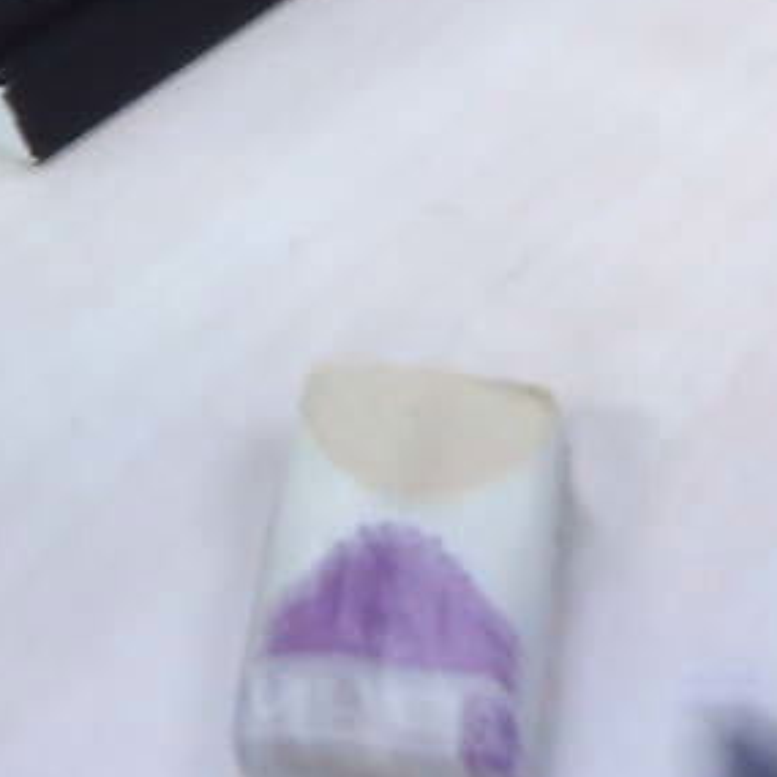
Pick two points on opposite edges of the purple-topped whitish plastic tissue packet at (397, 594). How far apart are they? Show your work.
True size ~ 5.0 cm
Edge pixels: (263, 574), (551, 618)
Apparent size = sqrt((551 - 263)**2 + (618 - 574)**2) = 291 px
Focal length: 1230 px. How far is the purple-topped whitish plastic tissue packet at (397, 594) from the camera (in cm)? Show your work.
Distance = focal length * true size / apparent size = 1230 * 5.0 / 291 = 21.1 cm
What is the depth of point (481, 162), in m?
0.335
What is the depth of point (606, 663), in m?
0.230
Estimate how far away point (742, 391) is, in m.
0.270
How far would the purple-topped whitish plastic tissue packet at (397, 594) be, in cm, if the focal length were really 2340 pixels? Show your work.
Distance = focal length * true size / apparent size = 2340 * 5.0 / 291 = 40.2 cm
